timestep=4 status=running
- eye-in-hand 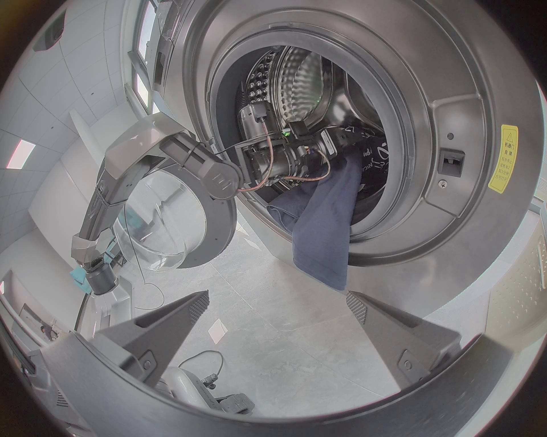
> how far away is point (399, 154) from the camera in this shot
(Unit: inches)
3.7 inches
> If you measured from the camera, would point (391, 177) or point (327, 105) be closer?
point (391, 177)
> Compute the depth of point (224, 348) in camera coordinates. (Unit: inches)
17.0 inches
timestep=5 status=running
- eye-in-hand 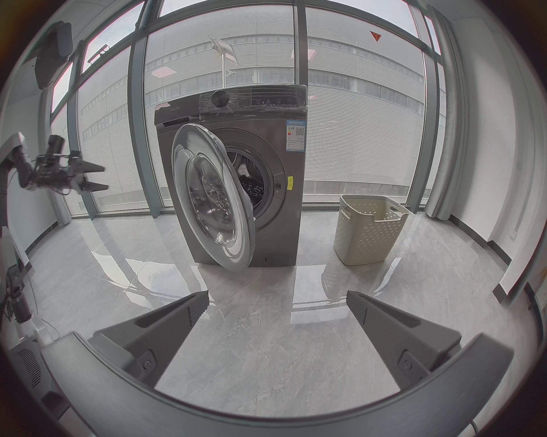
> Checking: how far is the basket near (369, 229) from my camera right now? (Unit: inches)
25.6 inches
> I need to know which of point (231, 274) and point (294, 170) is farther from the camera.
point (231, 274)
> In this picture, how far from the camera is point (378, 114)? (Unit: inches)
38.7 inches
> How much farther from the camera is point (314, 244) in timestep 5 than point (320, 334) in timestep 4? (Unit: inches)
23.6 inches
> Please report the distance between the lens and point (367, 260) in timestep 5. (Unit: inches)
30.0 inches
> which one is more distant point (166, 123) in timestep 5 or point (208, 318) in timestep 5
point (208, 318) in timestep 5
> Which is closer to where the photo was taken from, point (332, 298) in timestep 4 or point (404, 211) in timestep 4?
point (404, 211) in timestep 4
